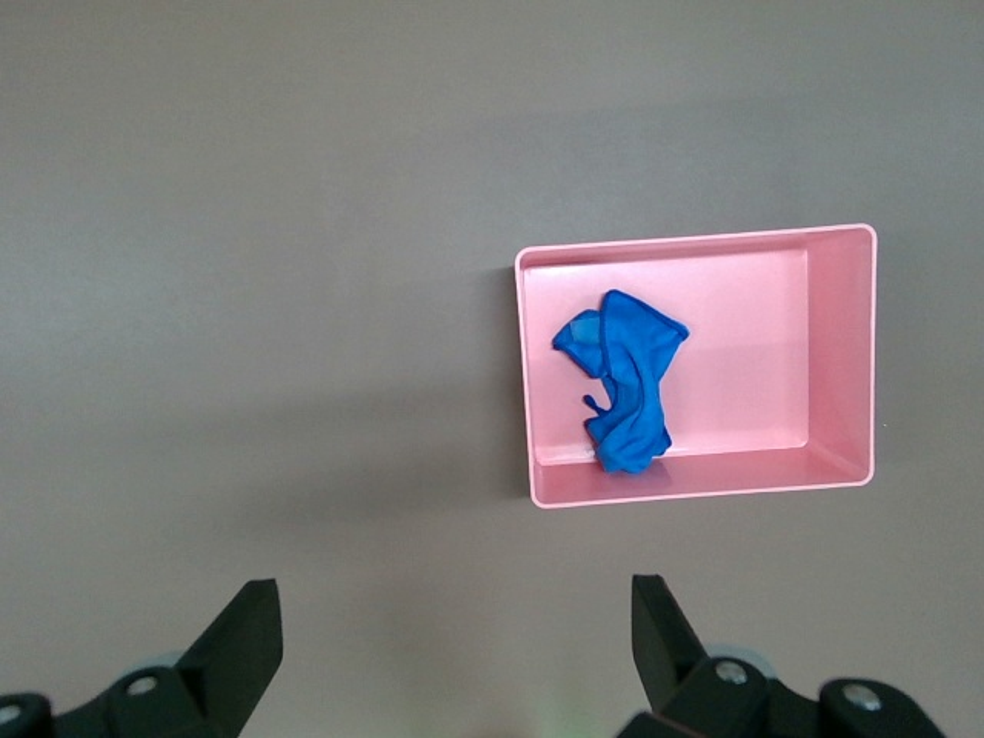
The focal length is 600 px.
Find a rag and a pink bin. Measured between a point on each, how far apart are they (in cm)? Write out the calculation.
Rag: at (621, 386), depth: about 61.4 cm
Pink bin: at (694, 478), depth: about 59.4 cm
Difference across the image: about 11.5 cm
Depth difference = 61.4 - 59.4 = 2.0 cm
Total distance = sqrt(difference across the image^2 + depth difference^2) = sqrt(11.5^2 + 2.0^2) = 11.7 cm
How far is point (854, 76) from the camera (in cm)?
59.4
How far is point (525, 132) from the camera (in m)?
0.607
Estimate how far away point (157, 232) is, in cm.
62.6
